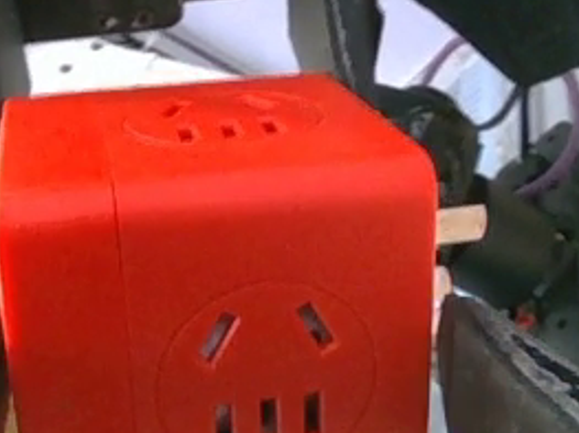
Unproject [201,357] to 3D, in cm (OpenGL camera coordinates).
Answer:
(-1.1, -1.8, -12.2)

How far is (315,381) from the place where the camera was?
4.94 inches

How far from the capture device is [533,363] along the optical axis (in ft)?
0.394

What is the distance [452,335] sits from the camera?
0.148 metres

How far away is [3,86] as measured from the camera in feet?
0.584

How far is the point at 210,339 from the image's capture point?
12.1 centimetres

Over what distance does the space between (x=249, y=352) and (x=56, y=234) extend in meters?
0.029

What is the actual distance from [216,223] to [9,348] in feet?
0.098

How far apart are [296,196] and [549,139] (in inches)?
20.21

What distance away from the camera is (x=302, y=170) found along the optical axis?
0.386ft

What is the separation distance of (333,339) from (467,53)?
68.6 cm

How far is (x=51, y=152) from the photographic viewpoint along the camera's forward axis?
12.5 centimetres

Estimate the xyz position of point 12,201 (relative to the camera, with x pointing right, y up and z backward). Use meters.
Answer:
(-0.033, 0.002, -0.112)

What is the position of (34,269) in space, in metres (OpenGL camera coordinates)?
(-0.031, -0.006, -0.114)

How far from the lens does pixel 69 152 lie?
0.408 ft

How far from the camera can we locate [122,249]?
0.115m
